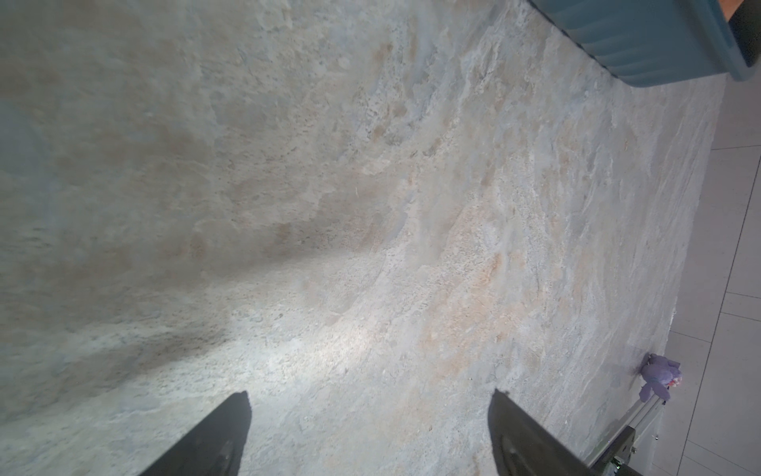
1. In which direction and by how much should the end effector translate sideways to align with the teal storage box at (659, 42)?
A) 7.9 in right
B) 7.9 in left
A)
2. How far up or down in the gripper frame must the TCP shift to be aligned with the teal storage box?
A) 4.8 in down
B) 4.8 in up
B)
3. Robot self-check: advance 10 in in gripper direction; still short of the teal storage box?
A) No
B) Yes
A)
